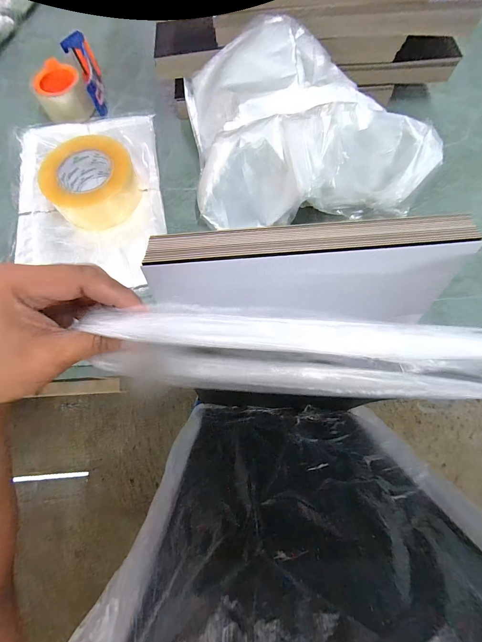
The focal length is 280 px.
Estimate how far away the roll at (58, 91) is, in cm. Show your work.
Opposite edges: (49, 58), (81, 122)
Physical size ≈ 12.8 cm
Size in the image = √((81 - 49)² + (122 - 58)²) = 72 px
Depth = focal length × physical size / size in the image = 280 × 12.8 / 72 = 49.8 cm
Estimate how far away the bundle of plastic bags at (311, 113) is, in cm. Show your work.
Opposite edges: (194, 140), (442, 140)
Physical size ≈ 35.2 cm
Size in the image = 442 - 194 = 248 px
Depth = focal length × physical size / size in the image = 280 × 35.2 / 248 = 39.7 cm
